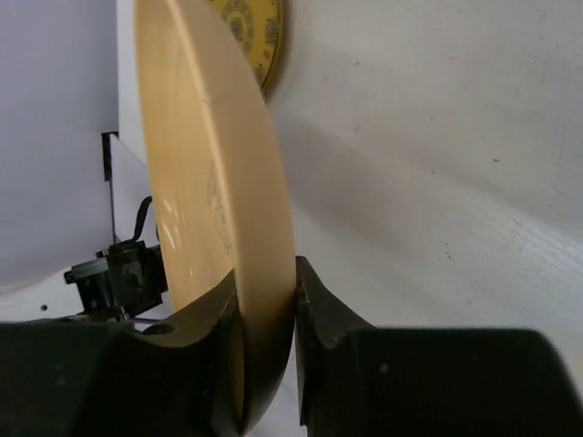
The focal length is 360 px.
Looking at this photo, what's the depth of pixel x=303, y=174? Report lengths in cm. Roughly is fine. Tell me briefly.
Around 32 cm.
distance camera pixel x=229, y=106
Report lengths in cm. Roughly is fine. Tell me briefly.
Estimated at 9 cm.
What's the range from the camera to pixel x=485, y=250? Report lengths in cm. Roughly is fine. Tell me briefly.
Maybe 22 cm.
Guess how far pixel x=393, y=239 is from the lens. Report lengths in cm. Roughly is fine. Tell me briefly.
Roughly 26 cm.
